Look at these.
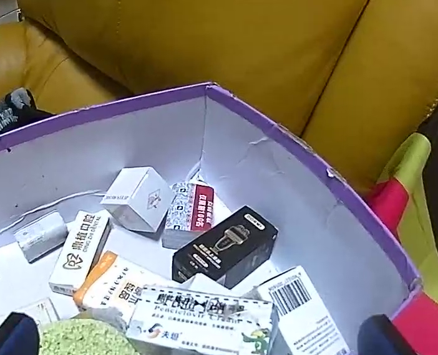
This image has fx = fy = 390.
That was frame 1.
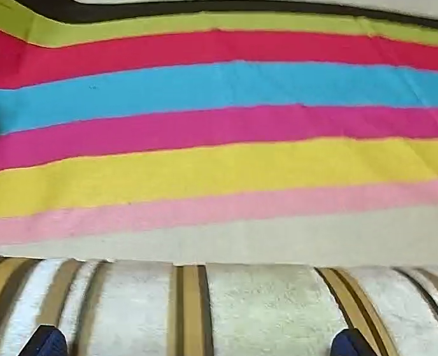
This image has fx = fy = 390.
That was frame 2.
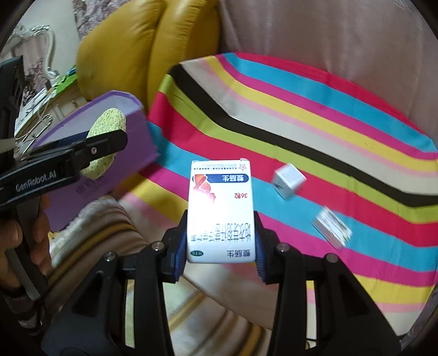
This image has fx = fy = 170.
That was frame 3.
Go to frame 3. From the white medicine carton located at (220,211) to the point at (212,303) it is 6.1 inches.
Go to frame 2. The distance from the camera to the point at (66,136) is 11.3 inches.
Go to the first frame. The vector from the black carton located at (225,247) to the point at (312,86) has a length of 6.1 inches.
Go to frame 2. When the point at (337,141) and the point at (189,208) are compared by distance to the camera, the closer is the point at (189,208).
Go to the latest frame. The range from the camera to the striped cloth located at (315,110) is 16.2 inches.
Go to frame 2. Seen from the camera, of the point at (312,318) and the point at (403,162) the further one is the point at (403,162).
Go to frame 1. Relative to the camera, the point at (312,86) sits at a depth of 12.6 inches.
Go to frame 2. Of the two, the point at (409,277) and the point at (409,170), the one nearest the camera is the point at (409,277).
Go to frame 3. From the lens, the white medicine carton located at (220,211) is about 3.8 inches away.
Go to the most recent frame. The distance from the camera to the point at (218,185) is 4.1 inches.
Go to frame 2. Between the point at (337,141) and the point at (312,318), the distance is 7.6 inches.
